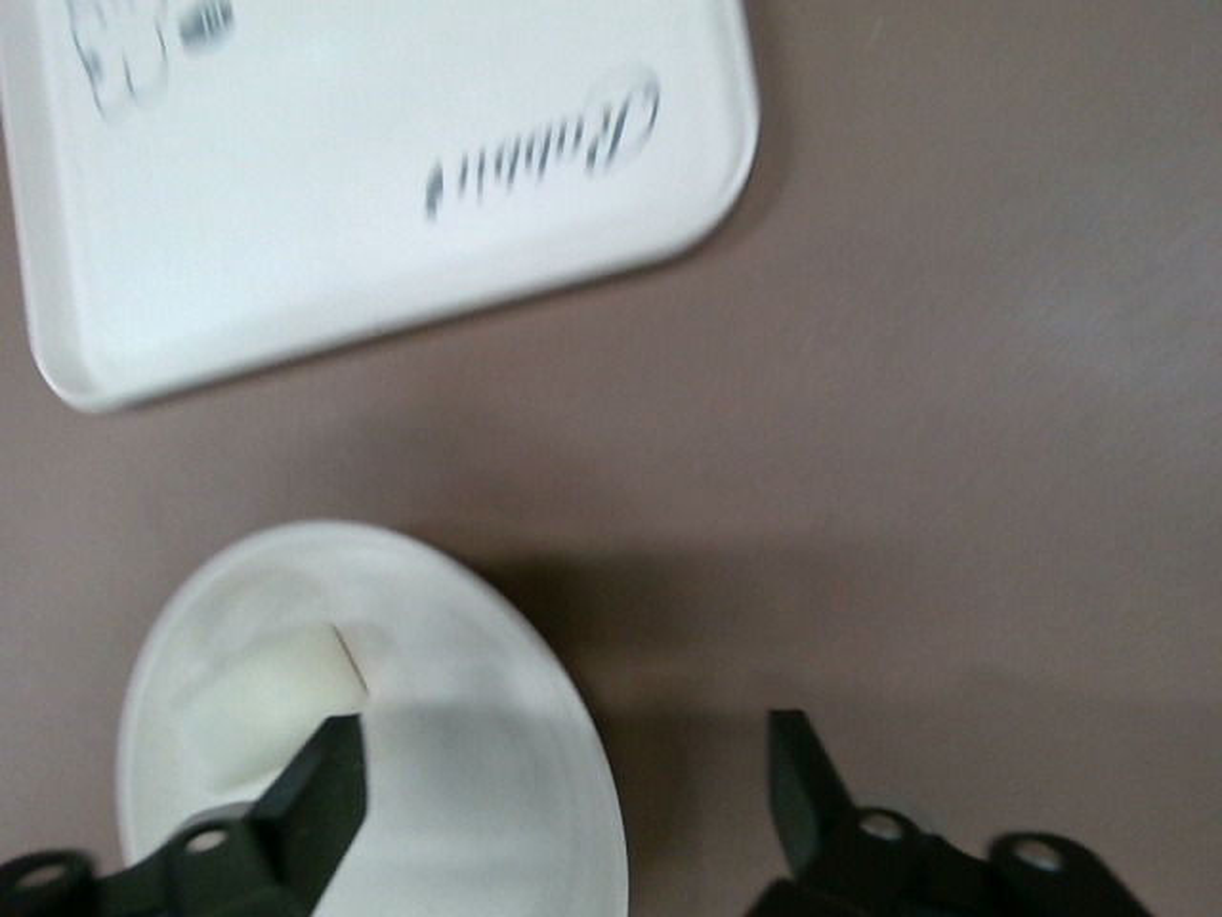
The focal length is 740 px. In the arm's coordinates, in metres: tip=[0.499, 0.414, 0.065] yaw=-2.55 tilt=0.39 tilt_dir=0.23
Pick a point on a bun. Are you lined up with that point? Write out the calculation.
Bun: pixel (268, 698)
Going straight down, the gripper lands at: (650, 664)
Error right in the image ≈ -0.104 m
Error up in the image ≈ -0.007 m
Image right, in the arm's axes = (cos(yaw), sin(yaw)) = (cos(-2.55), sin(-2.55)) = (-0.830, -0.558)
Image up, in the arm's axes = (-sin(yaw), cos(yaw)) = (0.558, -0.830)
Move = error right · image right + error up · image up = -0.104 · (-0.830, -0.558) + (-0.007) · (0.558, -0.830) = (0.082, 0.064) m
Target = tip + move = (0.499, 0.414) + (0.082, 0.064) = (0.581, 0.478) m
Distance to move = √(0.082² + 0.064²) = 0.104 m
Lined up (within 0.02 m)? 0.104 ≥ 0.02, so no
